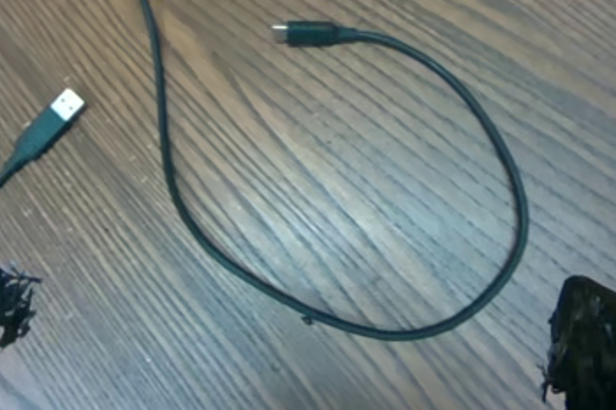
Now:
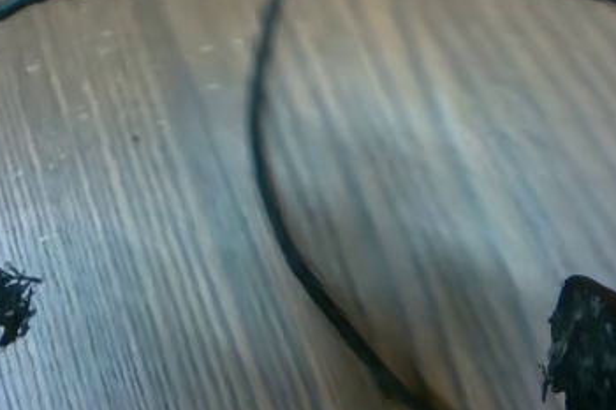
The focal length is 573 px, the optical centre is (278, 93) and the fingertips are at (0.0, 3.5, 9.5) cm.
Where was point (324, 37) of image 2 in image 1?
[201, 125]
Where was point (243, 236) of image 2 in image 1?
[193, 263]
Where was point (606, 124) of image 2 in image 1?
[379, 114]
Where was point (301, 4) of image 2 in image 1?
[180, 109]
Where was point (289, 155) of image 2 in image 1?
[203, 202]
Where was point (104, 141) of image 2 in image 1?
[87, 239]
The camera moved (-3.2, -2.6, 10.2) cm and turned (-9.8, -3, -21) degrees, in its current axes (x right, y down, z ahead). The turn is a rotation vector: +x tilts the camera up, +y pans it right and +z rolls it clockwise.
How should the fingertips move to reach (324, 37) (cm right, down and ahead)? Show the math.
Same point in image 1: (201, 125)
Lens distortion: small
With the camera's turn undone = (201, 125) rotated by (9.8, 3, 21) degrees = (242, 4)
Shift in x = 242 − 324 = -82 px
Pixels from centre = 242 − 278 = -36 px
Depth = (focal length × move right − pixels from centre × move ahead) / shift = (573 × (-3.2) − (-36) × 10.2) / (-82) = (-1833.6 − (-367.2)) / (-82) = -1466.4 / (-82) = 17.9 cm
Right of the camera = (x − centre x) × depth / focal length = (324 − 278) × 17.9 / 573 = 1.4 cm
Down from the camera = (y − centre y) × depth / focal length = (37 − 93) × 17.9 / 573 = -1.7 cm
From the fingertips = (right, down, depth) − fingertips = (1.4, -1.7, 17.9) − (0.0, 3.5, 9.5) = (1.4, -5.2, 8.4) cm
Between the fingers? no
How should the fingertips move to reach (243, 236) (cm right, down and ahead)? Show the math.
Same point in image 1: (193, 263)
Lens distortion: small
With the camera's turn undone = (193, 263) rotated by (9.8, 3, 21) degrees = (189, 127)
Shift in y = 127 − 236 = -109 px
Pixels from centre = 127 − 93 = 34 px
Depth = (focal length × move down − pixels from centre × move ahead) / shift = (573 × (-2.6) − 34 × 10.2) / (-109) = (-1489.8 − 346.8) / (-109) = -1836.6 / (-109) = 16.8 cm
Right of the camera = (x − centre x) × depth / focal length = (243 − 278) × 16.8 / 573 = -1.0 cm
Down from the camera = (y − centre y) × depth / focal length = (236 − 93) × 16.8 / 573 = 4.2 cm
From the fingertips = (right, down, depth) − fingertips = (-1.0, 4.2, 16.8) − (0.0, 3.5, 9.5) = (-1.0, 0.7, 7.3) cm
Between the fingers? no
